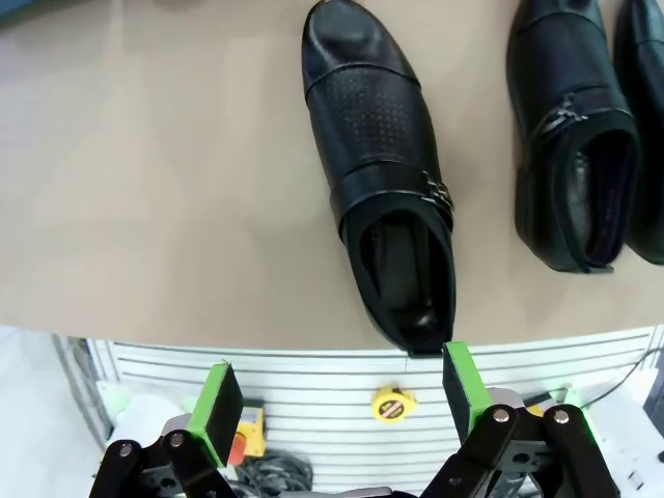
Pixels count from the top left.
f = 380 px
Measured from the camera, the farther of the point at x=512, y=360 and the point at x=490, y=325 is the point at x=512, y=360.
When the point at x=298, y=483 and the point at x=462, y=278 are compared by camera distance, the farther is the point at x=298, y=483.
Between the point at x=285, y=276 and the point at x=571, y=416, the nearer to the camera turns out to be the point at x=571, y=416.
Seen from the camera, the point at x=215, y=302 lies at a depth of 35.1 cm.
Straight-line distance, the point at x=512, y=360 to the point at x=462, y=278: 28.5 cm.
